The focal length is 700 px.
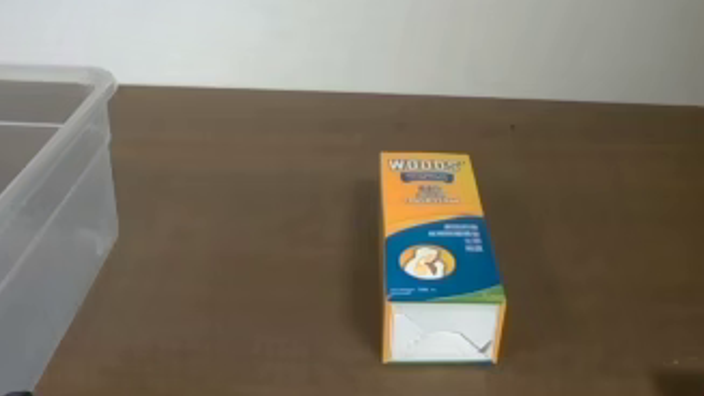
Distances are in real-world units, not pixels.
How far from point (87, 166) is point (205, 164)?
14.7 cm

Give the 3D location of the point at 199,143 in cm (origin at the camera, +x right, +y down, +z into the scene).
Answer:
(-11.6, -4.2, 53.8)

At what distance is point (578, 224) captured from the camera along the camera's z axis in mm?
447

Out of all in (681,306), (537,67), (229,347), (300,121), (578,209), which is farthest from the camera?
(537,67)

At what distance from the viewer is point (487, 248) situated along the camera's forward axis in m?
0.354

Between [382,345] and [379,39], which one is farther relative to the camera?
[379,39]

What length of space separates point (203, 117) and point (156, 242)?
0.177 m

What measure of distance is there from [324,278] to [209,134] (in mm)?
202

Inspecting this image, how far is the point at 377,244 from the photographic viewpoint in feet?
1.397

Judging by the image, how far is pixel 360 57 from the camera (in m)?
0.612

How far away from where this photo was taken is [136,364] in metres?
0.340

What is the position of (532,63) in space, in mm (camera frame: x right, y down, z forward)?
(160, -119, 606)

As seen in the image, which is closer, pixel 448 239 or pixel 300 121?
pixel 448 239

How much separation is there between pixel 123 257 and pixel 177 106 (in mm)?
216

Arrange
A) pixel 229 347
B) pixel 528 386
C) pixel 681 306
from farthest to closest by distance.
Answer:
1. pixel 681 306
2. pixel 229 347
3. pixel 528 386

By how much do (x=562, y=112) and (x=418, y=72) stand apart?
131 millimetres

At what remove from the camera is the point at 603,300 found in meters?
0.384

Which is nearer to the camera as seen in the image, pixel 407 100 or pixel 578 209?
pixel 578 209

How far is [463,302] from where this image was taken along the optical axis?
323mm

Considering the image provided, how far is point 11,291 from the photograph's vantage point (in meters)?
0.299

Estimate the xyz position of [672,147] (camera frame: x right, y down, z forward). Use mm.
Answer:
(256, -40, 544)

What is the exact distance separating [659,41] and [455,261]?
0.364m

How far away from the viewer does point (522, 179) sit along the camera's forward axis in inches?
19.53
